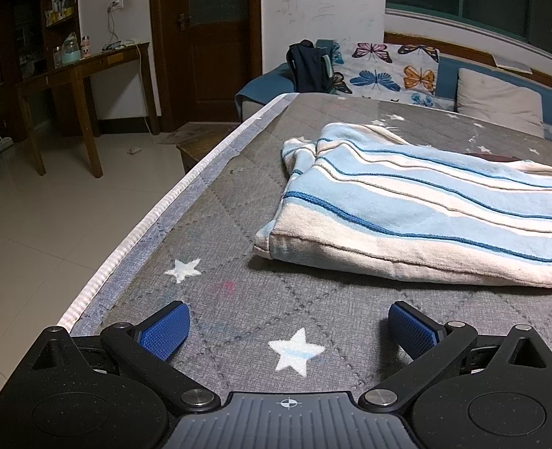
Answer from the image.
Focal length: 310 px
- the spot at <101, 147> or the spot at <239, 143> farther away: The spot at <101, 147>
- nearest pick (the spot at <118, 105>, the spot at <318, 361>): The spot at <318, 361>
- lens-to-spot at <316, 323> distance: 0.15 m
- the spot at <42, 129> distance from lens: 2.83 m
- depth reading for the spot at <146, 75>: 2.12 m
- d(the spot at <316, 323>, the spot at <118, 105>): 2.85 m
